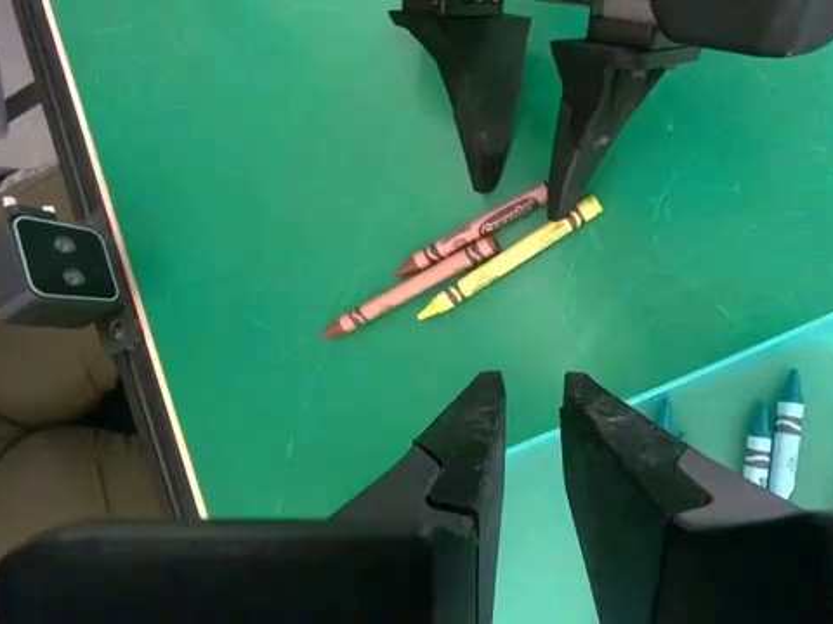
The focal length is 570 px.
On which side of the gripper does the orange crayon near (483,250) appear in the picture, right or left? Left
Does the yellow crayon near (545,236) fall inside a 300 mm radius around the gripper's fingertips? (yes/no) Yes
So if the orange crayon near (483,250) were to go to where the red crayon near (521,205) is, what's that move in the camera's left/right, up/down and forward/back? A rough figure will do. Right: 16 mm, up: 19 mm and back: 2 mm
